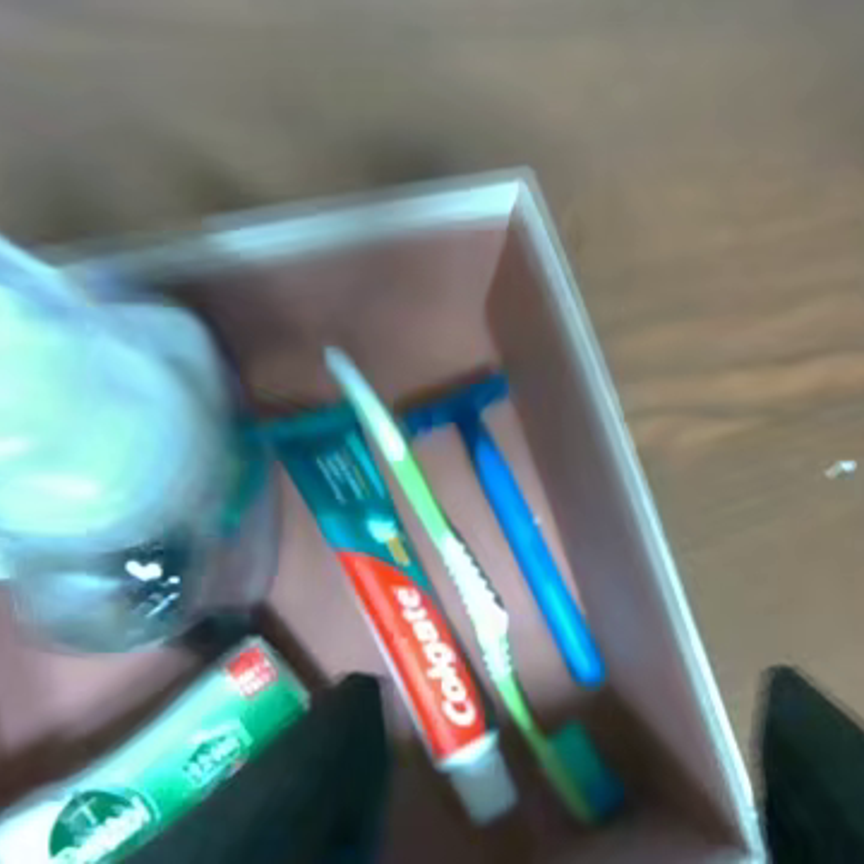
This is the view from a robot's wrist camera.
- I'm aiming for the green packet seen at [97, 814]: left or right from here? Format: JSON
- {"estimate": "left"}
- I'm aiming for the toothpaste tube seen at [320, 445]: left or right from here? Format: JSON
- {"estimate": "left"}
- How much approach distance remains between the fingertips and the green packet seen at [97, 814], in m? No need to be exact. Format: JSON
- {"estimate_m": 0.07}
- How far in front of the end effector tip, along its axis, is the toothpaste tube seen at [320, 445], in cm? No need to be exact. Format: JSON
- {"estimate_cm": 16}
